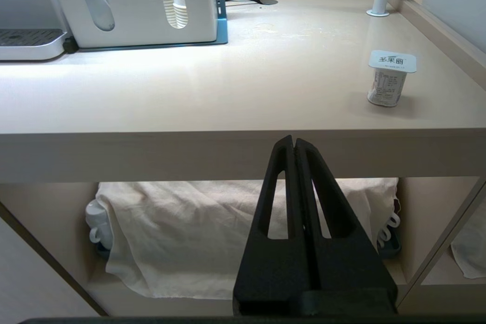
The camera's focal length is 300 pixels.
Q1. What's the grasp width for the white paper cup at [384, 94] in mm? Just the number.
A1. 40

